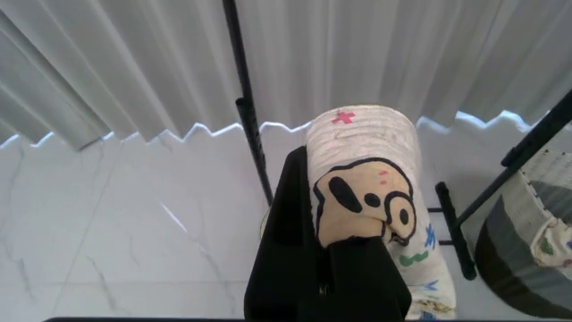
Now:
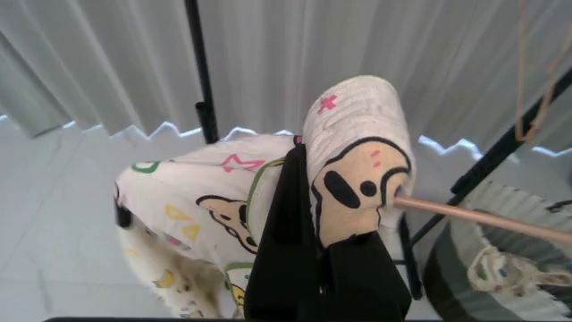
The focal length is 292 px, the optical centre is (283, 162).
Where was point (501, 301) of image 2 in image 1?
[569, 276]
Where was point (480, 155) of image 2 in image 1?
[526, 125]
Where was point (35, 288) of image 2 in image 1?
[99, 289]
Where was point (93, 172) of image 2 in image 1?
[135, 178]
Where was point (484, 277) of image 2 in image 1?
[550, 252]
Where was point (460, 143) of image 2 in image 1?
[503, 115]
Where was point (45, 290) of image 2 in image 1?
[107, 290]
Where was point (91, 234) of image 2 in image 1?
[141, 237]
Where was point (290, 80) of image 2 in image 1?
[317, 68]
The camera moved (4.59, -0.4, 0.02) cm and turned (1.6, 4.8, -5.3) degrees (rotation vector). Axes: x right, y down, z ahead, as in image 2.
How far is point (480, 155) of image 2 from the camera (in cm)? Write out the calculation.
Match in image 1: (526, 125)
Lens distortion: small
Without the rotation = (526, 125) rotated by (-1.6, -4.8, 5.3) degrees = (489, 155)
Disparity in x = 489 - 480 = 9 px, too small to triangulate
Depth by eye ≈ 154.5 cm
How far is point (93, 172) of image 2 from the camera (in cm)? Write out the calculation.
Match in image 1: (135, 178)
Lens distortion: small
Without the rotation = (135, 178) rotated by (-1.6, -4.8, 5.3) degrees = (101, 172)
Disparity in x = 101 - 93 = 8 px, too small to triangulate
Depth by eye ≈ 136.5 cm
